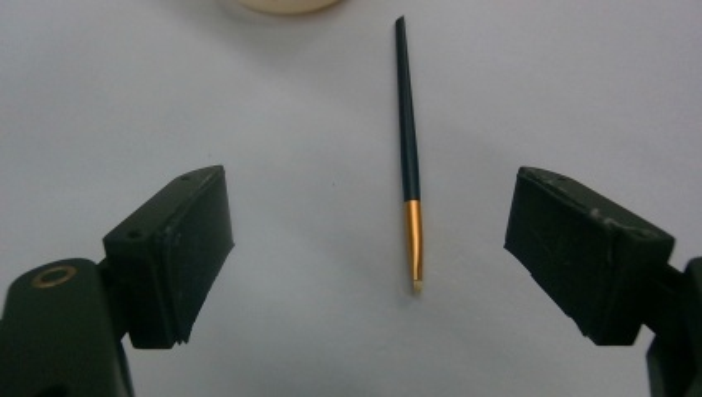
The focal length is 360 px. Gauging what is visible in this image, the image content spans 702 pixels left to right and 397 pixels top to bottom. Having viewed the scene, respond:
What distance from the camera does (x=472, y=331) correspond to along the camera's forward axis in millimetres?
151

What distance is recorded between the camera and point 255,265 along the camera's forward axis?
158 millimetres

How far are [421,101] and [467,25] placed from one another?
0.198ft

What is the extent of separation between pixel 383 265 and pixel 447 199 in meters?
0.044

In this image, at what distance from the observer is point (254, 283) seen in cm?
15.5

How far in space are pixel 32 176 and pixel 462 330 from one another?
20.9cm

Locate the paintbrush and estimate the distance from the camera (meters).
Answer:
(409, 157), 0.175 meters

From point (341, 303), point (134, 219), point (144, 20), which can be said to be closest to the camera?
point (134, 219)

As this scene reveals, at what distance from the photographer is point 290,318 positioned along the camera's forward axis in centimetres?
15.1

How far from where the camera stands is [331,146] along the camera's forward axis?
178 millimetres

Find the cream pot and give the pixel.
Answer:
(283,5)

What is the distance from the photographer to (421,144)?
0.180 meters

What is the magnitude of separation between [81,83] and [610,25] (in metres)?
0.295

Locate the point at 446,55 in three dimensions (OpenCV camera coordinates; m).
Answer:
(0.053, -0.079, 0.198)

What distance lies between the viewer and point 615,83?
0.194m

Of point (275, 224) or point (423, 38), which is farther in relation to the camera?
point (423, 38)

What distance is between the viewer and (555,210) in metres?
0.084

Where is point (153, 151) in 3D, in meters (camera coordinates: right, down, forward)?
(-0.096, -0.023, 0.175)

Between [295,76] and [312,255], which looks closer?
[312,255]
